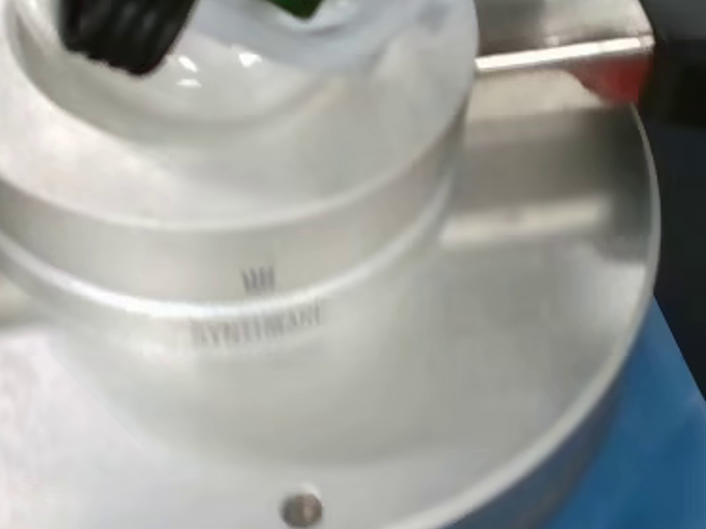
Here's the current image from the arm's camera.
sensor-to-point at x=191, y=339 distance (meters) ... 0.158
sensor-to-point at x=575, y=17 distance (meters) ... 0.173
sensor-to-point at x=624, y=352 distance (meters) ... 0.167
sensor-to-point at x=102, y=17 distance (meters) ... 0.132
